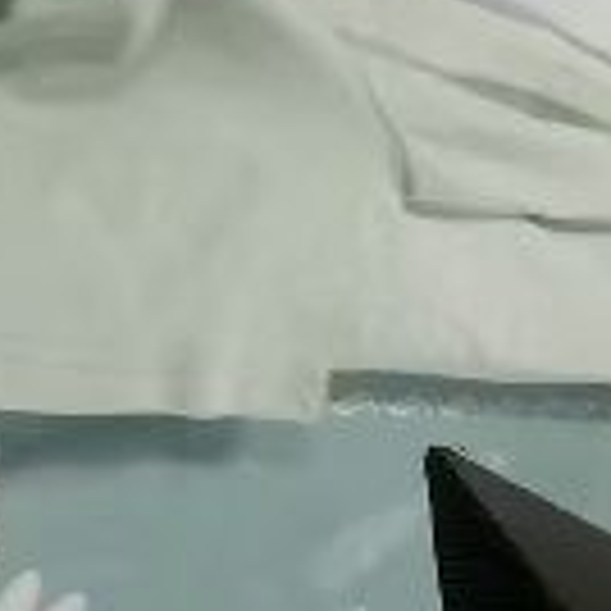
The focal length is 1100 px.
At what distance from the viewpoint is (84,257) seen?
1.129ft

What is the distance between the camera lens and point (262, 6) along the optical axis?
38.2 centimetres

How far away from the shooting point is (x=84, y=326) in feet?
1.14

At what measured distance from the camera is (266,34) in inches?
15.16

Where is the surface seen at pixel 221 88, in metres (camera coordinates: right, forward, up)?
(-0.029, 0.374, 0.074)

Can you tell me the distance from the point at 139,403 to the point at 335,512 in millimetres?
111

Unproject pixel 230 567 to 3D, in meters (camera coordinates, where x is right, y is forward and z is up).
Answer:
(-0.028, 0.400, -0.096)

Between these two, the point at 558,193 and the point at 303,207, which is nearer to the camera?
the point at 303,207

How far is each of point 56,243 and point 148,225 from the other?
0.114 ft

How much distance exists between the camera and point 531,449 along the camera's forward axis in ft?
1.73

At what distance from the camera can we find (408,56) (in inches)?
17.23

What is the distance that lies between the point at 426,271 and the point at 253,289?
0.10m

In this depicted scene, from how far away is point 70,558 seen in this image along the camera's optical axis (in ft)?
1.15

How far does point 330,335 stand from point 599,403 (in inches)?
7.87

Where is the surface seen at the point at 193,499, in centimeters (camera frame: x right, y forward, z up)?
(-3.9, 38.5, -6.9)

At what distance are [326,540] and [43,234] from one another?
177 mm

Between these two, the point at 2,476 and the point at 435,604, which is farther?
the point at 435,604

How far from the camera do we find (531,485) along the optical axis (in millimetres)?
530

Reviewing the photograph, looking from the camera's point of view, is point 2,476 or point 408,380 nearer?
point 2,476

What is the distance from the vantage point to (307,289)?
41.4 centimetres

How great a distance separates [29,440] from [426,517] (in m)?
0.20
